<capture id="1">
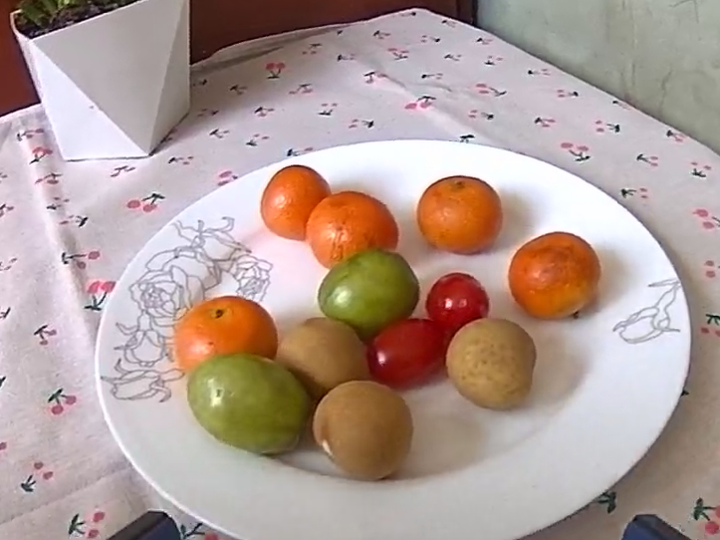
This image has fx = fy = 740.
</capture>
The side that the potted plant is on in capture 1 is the left.
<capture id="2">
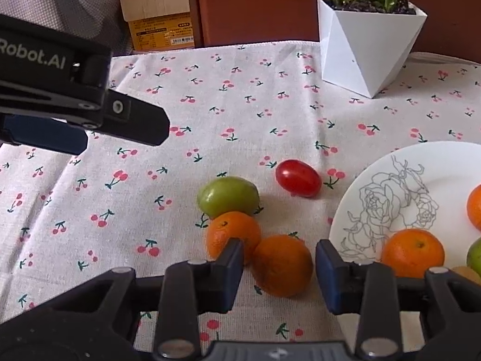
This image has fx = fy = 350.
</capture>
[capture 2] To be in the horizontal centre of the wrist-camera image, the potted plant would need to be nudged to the left.
